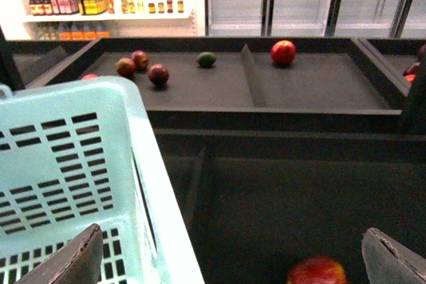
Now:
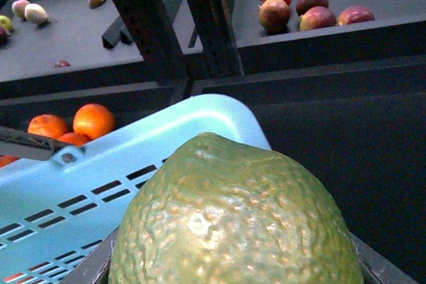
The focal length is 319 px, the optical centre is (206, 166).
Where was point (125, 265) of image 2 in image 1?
moved
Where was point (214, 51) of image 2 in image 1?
hidden
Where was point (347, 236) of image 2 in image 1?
on the gripper
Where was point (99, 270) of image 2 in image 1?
on the gripper
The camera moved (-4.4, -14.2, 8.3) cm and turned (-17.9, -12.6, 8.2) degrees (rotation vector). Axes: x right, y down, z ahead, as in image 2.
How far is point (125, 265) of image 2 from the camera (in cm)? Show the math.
Same point in image 1: it moved, so can't triangulate
Depth by eye: about 6.7 cm
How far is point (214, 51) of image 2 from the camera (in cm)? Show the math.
Same point in image 1: hidden, so can't triangulate
Depth by eye: about 66.1 cm
